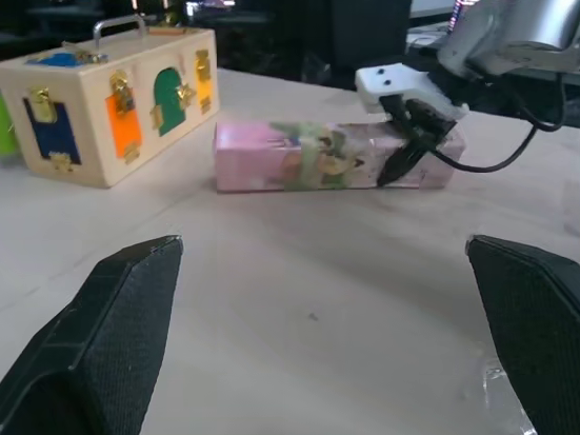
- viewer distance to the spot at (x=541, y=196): 43.5 cm
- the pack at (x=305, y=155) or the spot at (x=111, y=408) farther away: the pack at (x=305, y=155)
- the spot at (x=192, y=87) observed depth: 56.4 cm
